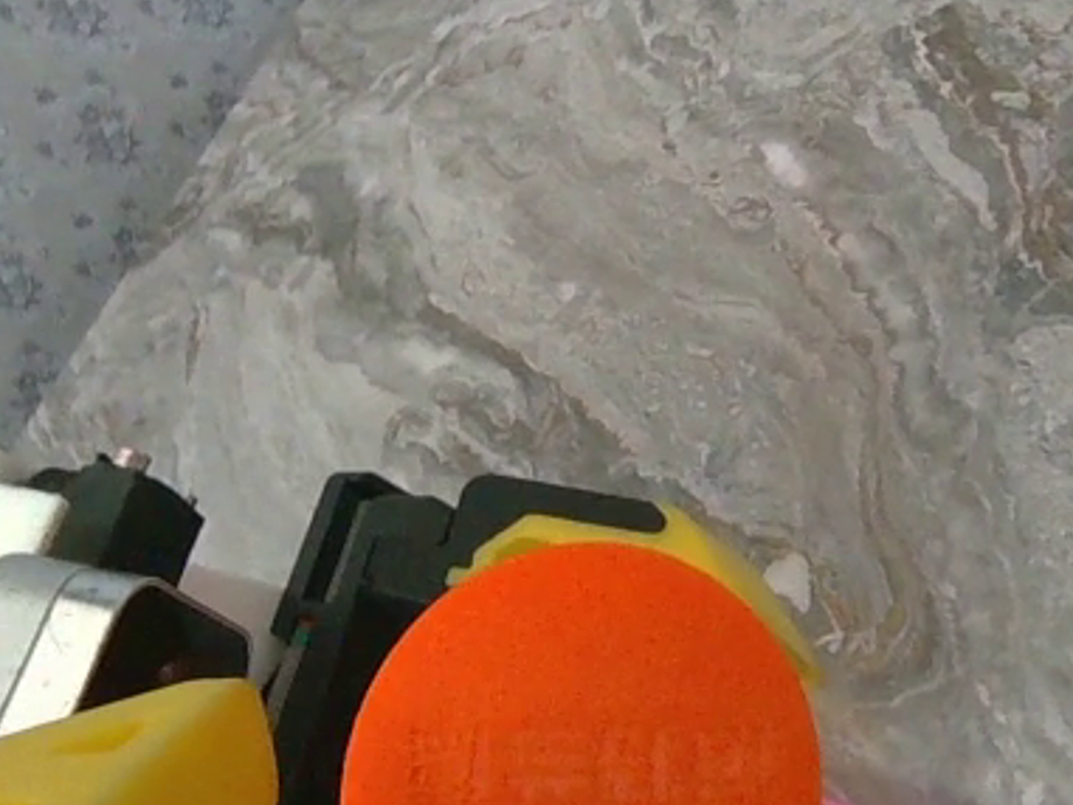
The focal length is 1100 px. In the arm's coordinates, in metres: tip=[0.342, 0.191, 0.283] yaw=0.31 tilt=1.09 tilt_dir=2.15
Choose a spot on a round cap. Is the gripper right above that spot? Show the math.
Round cap: pixel (581, 792)
Where the gripper would land: (791, 762)
Error right in the picture ≈ -0.018 m
Error up in the picture ≈ -0.001 m
Picture right, in the arm's axes = (cos(yaw), sin(yaw)) = (cos(0.31), sin(0.31)) = (0.952, 0.305)
Picture up, in the arm's axes = (-sin(yaw), cos(yaw)) = (-0.305, 0.952)
Move = error right * picture right + error up * picture up = -0.018 * (0.952, 0.305) + (-0.001) * (-0.305, 0.952) = (-0.017, -0.006) m
New position = tip + move = (0.342, 0.191) + (-0.017, -0.006) = (0.325, 0.185) m
Distance to move = sqrt((-0.017)^2 + (-0.006)^2) = 0.018 m
Lined up (within 0.02 m)? 0.018 < 0.02, so yes
